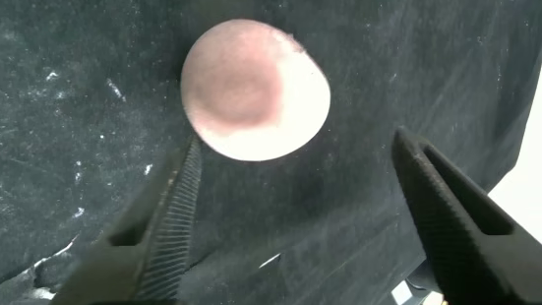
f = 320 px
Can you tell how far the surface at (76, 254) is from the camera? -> around 14.7 cm
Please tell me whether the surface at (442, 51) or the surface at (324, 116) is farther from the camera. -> the surface at (442, 51)
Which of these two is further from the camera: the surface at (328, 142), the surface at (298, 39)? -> the surface at (328, 142)
